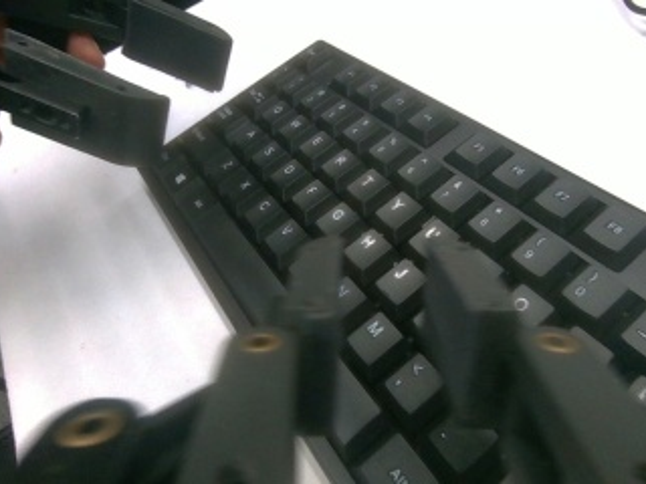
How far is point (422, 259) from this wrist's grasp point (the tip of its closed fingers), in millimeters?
42

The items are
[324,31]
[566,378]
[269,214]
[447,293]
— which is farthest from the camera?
[324,31]

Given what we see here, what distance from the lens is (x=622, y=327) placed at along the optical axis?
0.12 metres

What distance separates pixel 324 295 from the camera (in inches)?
3.16

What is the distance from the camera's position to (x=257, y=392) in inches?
2.33

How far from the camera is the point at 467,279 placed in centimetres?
8.1

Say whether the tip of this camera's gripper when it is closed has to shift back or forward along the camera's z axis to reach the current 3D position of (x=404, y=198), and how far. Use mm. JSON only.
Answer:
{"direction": "forward", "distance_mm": 53}

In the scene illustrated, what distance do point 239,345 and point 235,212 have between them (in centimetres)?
13.0

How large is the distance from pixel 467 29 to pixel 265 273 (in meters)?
0.20

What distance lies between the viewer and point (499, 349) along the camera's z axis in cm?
7.2

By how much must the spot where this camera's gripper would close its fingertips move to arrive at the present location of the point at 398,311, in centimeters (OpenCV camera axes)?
(1.0, 1.6, 2.9)

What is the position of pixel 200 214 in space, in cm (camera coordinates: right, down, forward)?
(-5.4, -1.2, 19.8)

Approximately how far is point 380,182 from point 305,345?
111 mm

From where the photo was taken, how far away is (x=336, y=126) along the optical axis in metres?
0.20

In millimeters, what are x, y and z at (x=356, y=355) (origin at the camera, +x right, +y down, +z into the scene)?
(11, 36, 138)

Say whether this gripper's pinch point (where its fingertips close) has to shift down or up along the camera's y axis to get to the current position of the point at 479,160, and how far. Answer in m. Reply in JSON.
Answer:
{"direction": "up", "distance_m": 0.038}

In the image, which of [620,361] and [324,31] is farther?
[324,31]

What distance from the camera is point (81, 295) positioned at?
0.705 feet

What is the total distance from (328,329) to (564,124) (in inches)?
6.93

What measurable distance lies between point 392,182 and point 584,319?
8.6 cm

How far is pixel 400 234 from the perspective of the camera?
15.9 cm

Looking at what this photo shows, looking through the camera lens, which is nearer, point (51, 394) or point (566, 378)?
point (566, 378)

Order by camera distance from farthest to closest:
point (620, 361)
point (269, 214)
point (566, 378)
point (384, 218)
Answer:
point (269, 214) → point (384, 218) → point (620, 361) → point (566, 378)

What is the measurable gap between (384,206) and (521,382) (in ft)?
0.35

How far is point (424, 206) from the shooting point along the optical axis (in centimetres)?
16.5

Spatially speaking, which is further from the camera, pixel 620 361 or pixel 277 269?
pixel 277 269

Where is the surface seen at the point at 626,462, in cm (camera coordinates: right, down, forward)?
(3.2, 2.3, 4.5)
